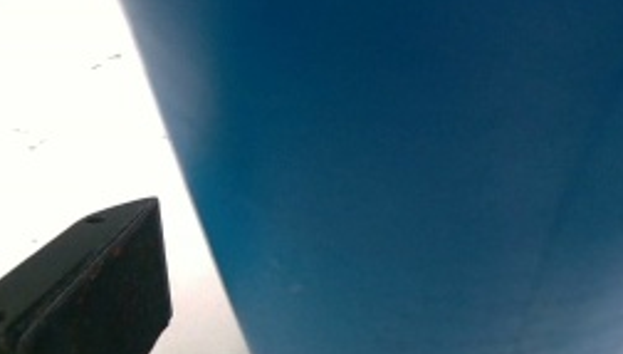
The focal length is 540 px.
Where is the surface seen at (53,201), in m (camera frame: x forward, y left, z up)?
(0.207, 0.094, -0.009)

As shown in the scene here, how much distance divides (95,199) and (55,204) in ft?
0.047

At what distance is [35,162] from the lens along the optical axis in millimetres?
222

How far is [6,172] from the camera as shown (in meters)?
0.219

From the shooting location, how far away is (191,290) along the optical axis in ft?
0.574

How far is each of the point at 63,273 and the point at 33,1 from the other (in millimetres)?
285

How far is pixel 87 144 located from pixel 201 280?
0.282 ft

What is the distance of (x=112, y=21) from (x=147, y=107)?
7.6 cm

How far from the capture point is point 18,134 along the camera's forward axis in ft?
0.766

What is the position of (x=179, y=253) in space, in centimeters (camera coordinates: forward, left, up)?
(18.6, 4.4, -2.6)

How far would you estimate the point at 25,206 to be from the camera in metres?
0.206

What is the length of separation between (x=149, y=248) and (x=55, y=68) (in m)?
0.208

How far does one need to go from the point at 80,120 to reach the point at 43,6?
103 millimetres

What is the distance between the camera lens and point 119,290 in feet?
0.256

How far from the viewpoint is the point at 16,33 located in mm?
285

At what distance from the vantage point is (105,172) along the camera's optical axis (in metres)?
0.215

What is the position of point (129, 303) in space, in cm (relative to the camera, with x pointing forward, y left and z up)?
(8.1, 2.6, -1.8)

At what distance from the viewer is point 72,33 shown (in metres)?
0.282
